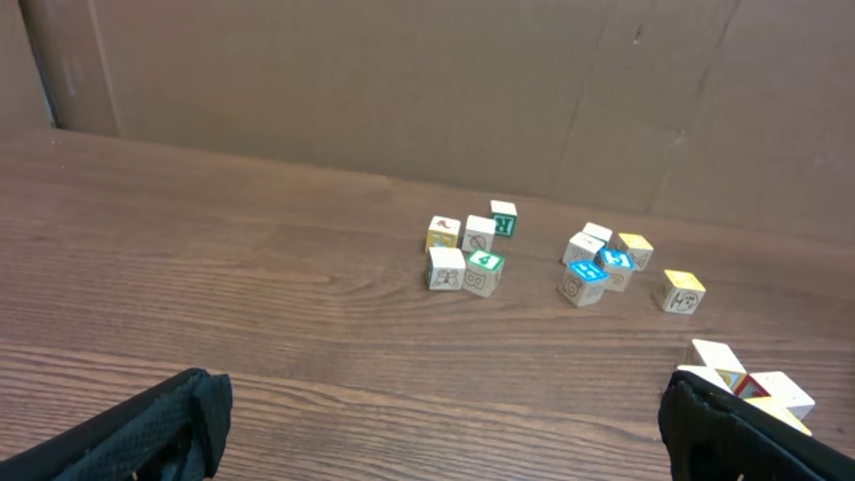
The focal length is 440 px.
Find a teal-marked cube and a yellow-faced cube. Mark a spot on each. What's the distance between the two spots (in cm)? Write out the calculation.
Teal-marked cube: at (502, 209), depth ≈ 50.4 cm
Yellow-faced cube: at (677, 294), depth ≈ 41.5 cm
Gap across the image ≈ 17.8 cm
Depth gap = 50.4 − 41.5 = 8.9 cm
Total distance = √(gap across the image² + depth gap²) = √(17.8² + 8.9²) = 19.9 cm
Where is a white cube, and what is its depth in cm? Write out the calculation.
Pixel: (446, 269)
Edges: (446, 247), (446, 289)
Size in pixels = 289 − 247 = 42 px
Physical size ≈ 3.8 cm
Depth = focal length × physical size ÷ size in pixels = 440 × 3.8 ÷ 42 = 39.8 cm
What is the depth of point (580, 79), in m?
0.553
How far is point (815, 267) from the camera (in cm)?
55.5
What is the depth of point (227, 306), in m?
0.346
